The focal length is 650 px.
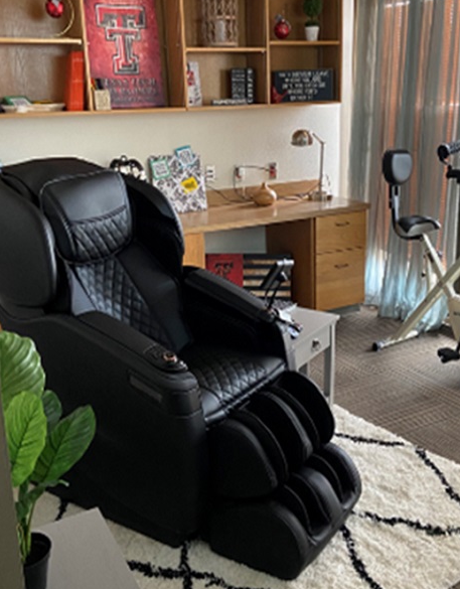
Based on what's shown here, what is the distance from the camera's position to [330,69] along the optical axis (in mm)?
4203

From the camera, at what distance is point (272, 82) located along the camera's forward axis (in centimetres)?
408

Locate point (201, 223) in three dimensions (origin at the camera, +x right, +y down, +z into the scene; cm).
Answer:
(-16, -41, 371)

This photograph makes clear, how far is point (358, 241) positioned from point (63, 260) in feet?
7.66

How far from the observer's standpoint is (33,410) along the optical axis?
3.78ft

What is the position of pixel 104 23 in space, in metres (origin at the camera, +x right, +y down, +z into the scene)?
(-0.69, -1.48, 3.59)

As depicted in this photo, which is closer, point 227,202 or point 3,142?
point 3,142

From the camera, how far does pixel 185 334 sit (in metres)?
2.63

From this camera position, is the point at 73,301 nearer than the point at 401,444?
Yes

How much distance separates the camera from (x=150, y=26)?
3.72m

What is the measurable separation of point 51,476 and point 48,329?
95cm

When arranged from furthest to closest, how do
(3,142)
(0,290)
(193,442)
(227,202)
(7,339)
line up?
(227,202)
(3,142)
(0,290)
(193,442)
(7,339)

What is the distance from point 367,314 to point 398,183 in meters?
1.11

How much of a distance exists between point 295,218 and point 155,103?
1.06 m

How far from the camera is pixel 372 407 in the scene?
3.09 meters

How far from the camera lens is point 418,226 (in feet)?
11.5

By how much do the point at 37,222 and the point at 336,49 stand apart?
2760 mm

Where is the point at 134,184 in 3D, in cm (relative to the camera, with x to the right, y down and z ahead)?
(-39, -45, 266)

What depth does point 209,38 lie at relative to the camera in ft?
12.3

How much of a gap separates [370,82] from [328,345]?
213cm

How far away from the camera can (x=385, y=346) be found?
3771 mm

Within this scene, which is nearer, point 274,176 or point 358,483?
point 358,483

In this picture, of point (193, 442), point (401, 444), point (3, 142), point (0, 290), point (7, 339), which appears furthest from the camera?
point (3, 142)
